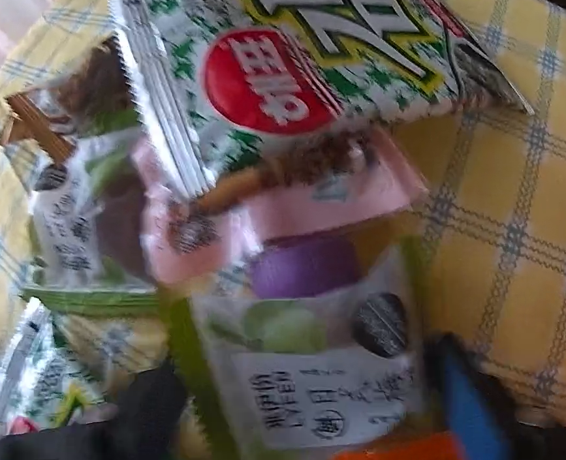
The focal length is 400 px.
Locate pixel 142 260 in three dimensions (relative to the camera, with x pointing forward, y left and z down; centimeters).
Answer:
(13.6, 5.0, 1.1)

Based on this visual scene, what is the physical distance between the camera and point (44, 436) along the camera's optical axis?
67mm

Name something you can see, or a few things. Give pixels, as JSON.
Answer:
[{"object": "clear green-edged snack bag", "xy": [320, 357]}]

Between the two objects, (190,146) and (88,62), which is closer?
(190,146)

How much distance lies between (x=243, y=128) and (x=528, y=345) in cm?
11.3

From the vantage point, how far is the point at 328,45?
4.23 inches

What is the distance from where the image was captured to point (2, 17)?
0.259 m

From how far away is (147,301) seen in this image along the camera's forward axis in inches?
5.30

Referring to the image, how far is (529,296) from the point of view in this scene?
0.118 metres

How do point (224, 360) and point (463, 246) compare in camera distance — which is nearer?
point (224, 360)

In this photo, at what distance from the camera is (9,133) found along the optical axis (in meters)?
0.164

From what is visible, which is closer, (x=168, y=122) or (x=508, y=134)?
(x=168, y=122)

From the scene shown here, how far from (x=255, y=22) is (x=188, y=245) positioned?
2.59 inches

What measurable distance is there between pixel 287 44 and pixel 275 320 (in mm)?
72

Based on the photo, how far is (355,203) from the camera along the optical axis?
0.362 ft

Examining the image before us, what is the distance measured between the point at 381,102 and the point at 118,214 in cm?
9.5

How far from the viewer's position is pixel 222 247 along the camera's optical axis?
0.371ft

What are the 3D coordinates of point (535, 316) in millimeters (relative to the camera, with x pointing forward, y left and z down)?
(115, -86, 30)
